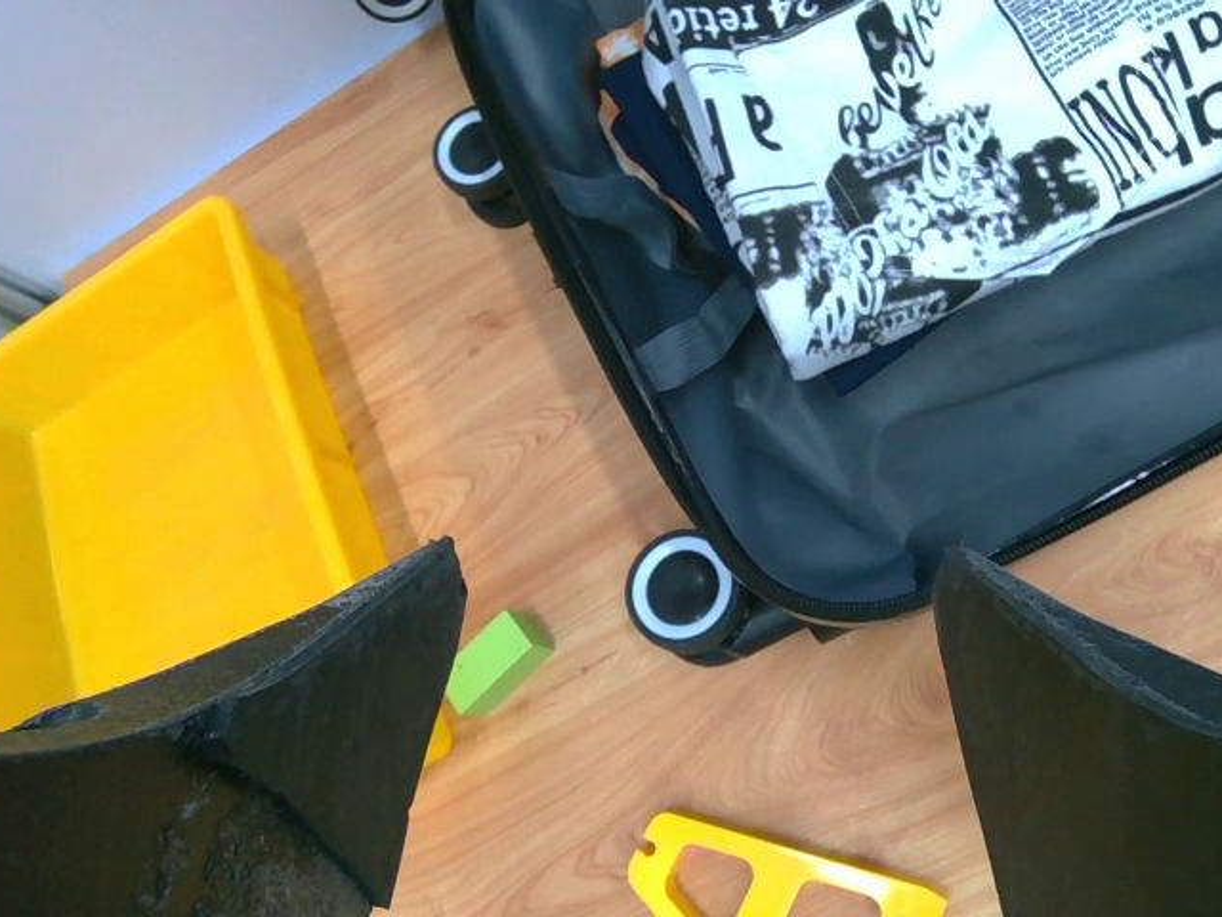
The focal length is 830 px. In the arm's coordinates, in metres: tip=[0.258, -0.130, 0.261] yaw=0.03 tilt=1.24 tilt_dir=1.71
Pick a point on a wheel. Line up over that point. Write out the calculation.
Wheel: at (699, 616)
Spot straight below the gripper: (862, 676)
Gap right in the image ≈ -0.061 m
Gap up in the image ≈ 0.021 m
Image right, in the arm's axes = (cos(yaw), sin(yaw)) = (cos(0.03), sin(0.03)) = (1.000, 0.030)
Image up, in the arm's axes = (-sin(yaw), cos(yaw)) = (-0.030, 1.000)
Move = gap right * image right + gap up * image up = -0.061 * (1.000, 0.030) + 0.021 * (-0.030, 1.000) = (-0.062, 0.019) m
Target = tip + move = (0.258, -0.130) + (-0.062, 0.019) = (0.196, -0.111) m
Distance to move = sqrt((-0.062)^2 + 0.019^2) = 0.065 m
Already lined up (within 0.02 m)? 0.065 >= 0.02, so no
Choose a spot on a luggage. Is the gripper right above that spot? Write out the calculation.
Luggage: at (1104, 373)
Spot straight below the gripper: (862, 676)
Gap right in the image ≈ 0.108 m
Gap up in the image ≈ 0.110 m
Image right, in the arm's axes = (cos(yaw), sin(yaw)) = (cos(0.03), sin(0.03)) = (1.000, 0.030)
Image up, in the arm's axes = (-sin(yaw), cos(yaw)) = (-0.030, 1.000)
Move = gap right * image right + gap up * image up = 0.108 * (1.000, 0.030) + 0.110 * (-0.030, 1.000) = (0.105, 0.113) m
Target = tip + move = (0.258, -0.130) + (0.105, 0.113) = (0.363, -0.017) m
Distance to move = sqrt(0.105^2 + 0.113^2) = 0.154 m
Lined up (within 0.02 m)? 0.154 >= 0.02, so no
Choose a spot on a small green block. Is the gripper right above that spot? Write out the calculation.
Small green block: at (503, 654)
Spot straight below the gripper: (862, 676)
Gap right in the image ≈ -0.168 m
Gap up in the image ≈ 0.010 m
Image right, in the arm's axes = (cos(yaw), sin(yaw)) = (cos(0.03), sin(0.03)) = (1.000, 0.030)
Image up, in the arm's axes = (-sin(yaw), cos(yaw)) = (-0.030, 1.000)
Move = gap right * image right + gap up * image up = -0.168 * (1.000, 0.030) + 0.010 * (-0.030, 1.000) = (-0.168, 0.005) m
Target = tip + move = (0.258, -0.130) + (-0.168, 0.005) = (0.090, -0.125) m
Distance to move = sqrt((-0.168)^2 + 0.005^2) = 0.168 m
Lined up (within 0.02 m)? 0.168 >= 0.02, so no
